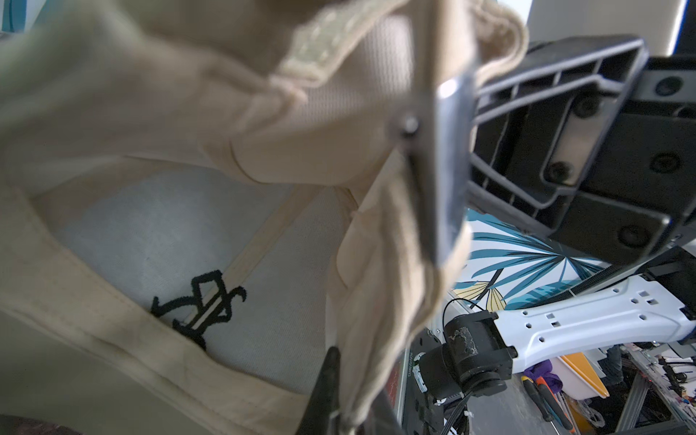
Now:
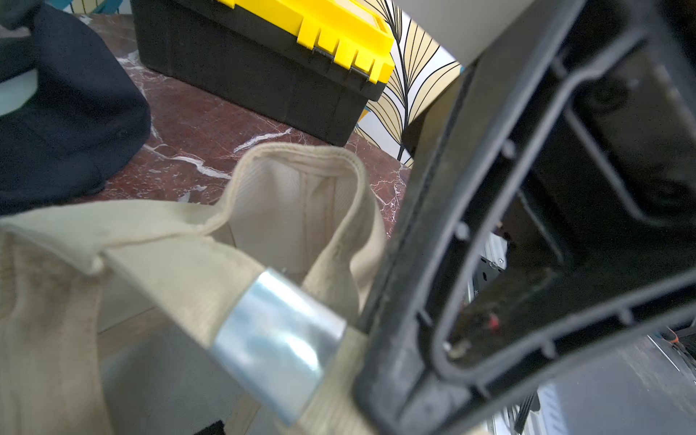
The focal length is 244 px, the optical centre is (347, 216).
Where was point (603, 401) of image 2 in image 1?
out of view
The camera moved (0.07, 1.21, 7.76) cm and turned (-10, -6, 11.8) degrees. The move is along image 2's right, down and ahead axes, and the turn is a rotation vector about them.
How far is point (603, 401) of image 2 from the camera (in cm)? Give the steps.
Match in image 1: out of view, so can't triangulate
Estimated depth ≈ 33.7 cm
